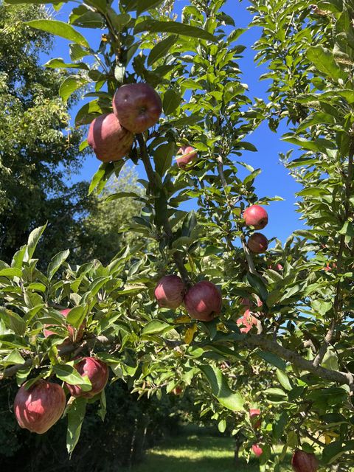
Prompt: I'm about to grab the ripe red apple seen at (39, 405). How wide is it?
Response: approximately 7.9 centimeters

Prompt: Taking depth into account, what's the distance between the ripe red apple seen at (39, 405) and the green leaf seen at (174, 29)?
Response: approximately 54.1 centimeters

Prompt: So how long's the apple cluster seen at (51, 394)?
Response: approximately 13.4 centimeters

